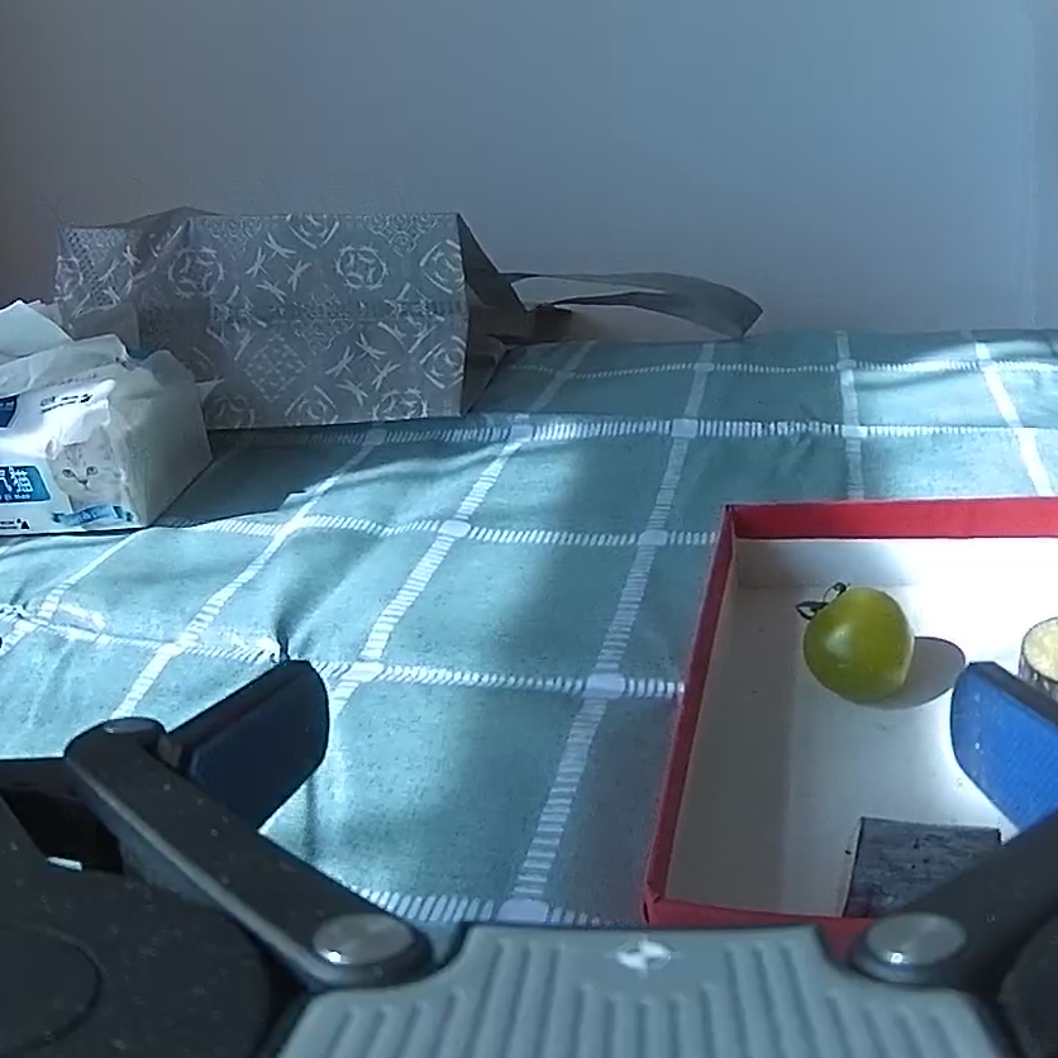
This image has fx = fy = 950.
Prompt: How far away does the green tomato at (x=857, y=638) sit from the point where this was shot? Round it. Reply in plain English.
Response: The depth of the green tomato at (x=857, y=638) is 11 inches.

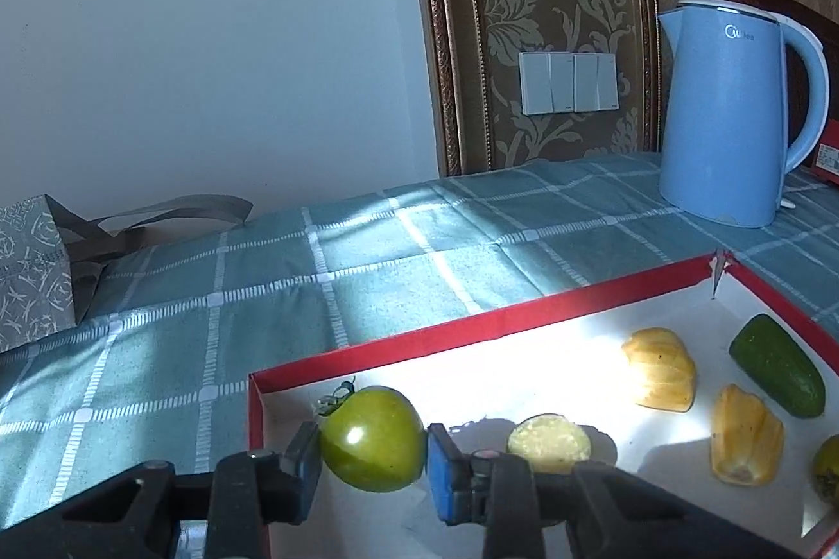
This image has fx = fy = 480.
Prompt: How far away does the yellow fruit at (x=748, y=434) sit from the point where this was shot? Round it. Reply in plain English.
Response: The depth of the yellow fruit at (x=748, y=434) is 6 inches.

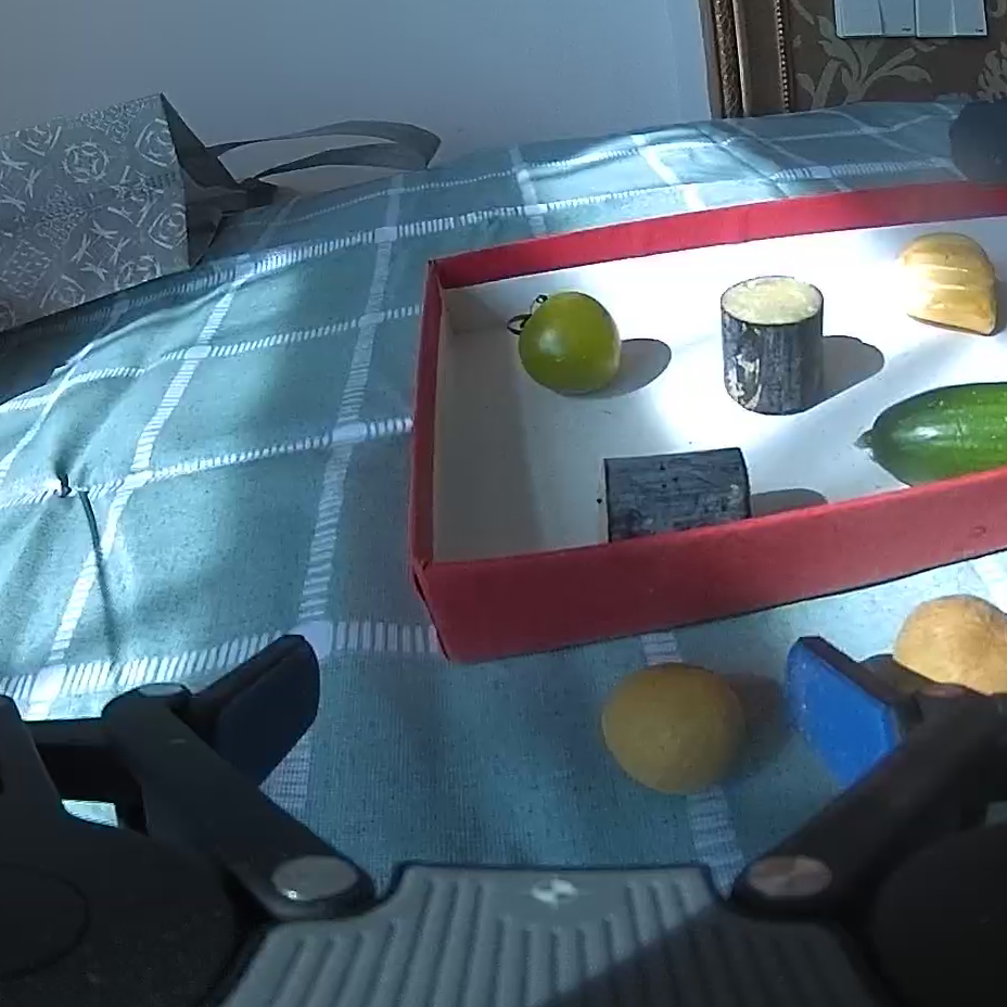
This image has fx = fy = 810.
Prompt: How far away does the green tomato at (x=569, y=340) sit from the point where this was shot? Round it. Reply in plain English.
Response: The depth of the green tomato at (x=569, y=340) is 10 inches.

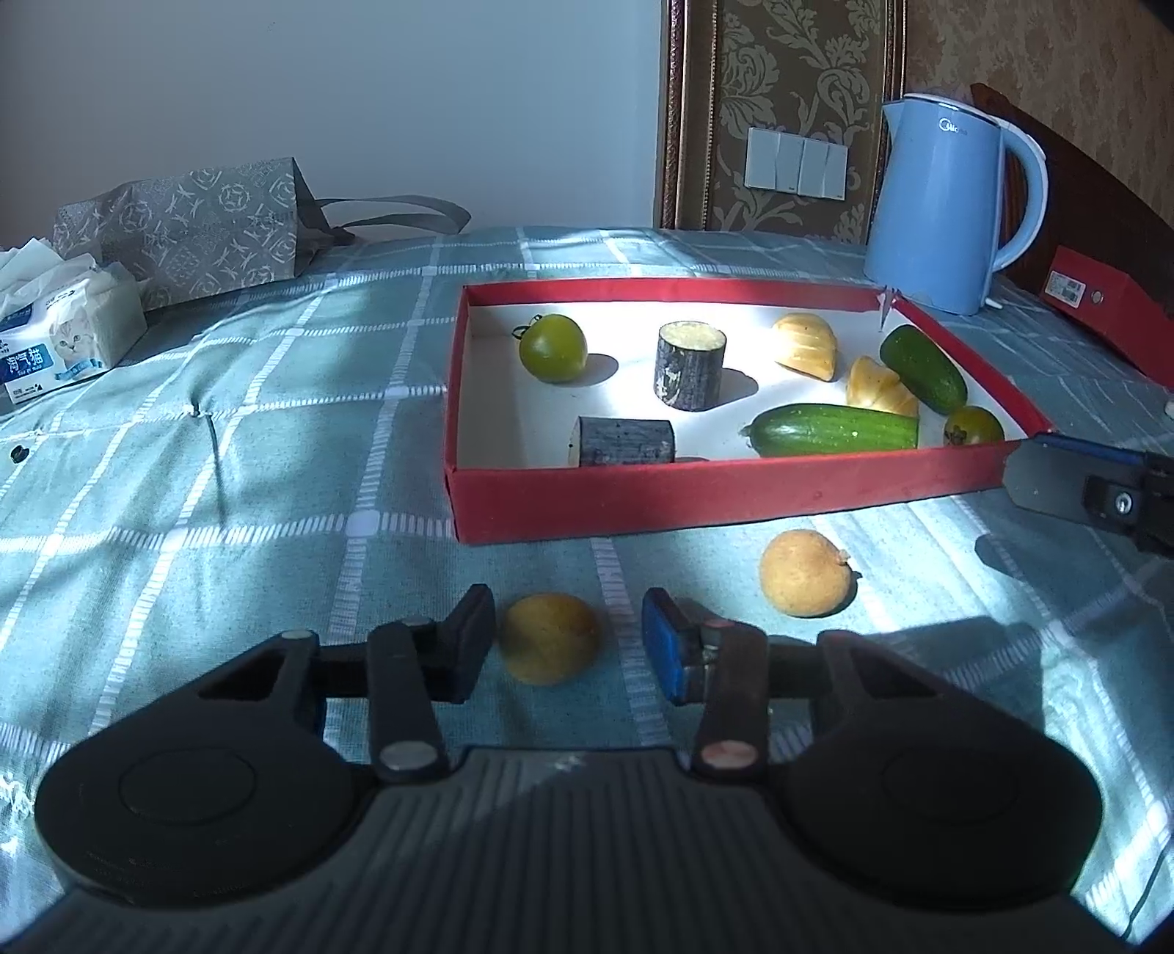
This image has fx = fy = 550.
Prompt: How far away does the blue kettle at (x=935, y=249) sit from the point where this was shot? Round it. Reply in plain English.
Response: The depth of the blue kettle at (x=935, y=249) is 17 inches.

